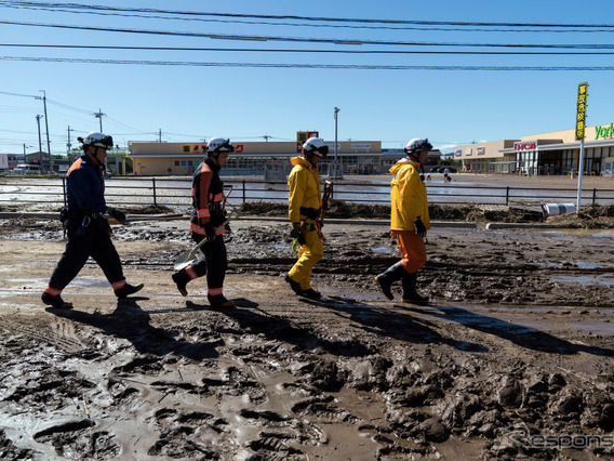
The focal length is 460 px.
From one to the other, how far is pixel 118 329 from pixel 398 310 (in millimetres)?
2913

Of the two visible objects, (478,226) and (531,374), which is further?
(478,226)

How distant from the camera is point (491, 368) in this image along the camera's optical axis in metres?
3.57

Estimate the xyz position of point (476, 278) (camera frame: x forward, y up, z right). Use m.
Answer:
(6.58, -0.68, 2.39)

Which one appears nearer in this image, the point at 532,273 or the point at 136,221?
the point at 532,273

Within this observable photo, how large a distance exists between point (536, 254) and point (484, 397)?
19.9 ft

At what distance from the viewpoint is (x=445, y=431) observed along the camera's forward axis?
2807 mm

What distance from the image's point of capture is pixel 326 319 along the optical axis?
474 centimetres

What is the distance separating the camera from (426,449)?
2638 mm

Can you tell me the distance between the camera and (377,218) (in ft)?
46.0

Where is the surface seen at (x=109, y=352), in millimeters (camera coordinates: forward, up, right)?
(3835, -1015, -1647)

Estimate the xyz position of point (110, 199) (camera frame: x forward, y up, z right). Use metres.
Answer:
(20.68, 1.39, -8.83)

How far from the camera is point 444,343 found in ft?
13.4

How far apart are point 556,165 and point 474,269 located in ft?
192

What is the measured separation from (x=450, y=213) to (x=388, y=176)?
35082 millimetres

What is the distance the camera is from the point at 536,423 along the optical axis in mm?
2891

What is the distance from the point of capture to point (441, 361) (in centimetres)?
368

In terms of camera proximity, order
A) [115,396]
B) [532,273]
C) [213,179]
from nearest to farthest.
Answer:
[115,396]
[213,179]
[532,273]

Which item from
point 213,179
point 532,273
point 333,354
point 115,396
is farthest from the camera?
point 532,273

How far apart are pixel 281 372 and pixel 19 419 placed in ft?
5.67

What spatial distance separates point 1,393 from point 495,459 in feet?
10.4

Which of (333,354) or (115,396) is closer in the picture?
(115,396)

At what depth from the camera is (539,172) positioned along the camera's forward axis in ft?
189
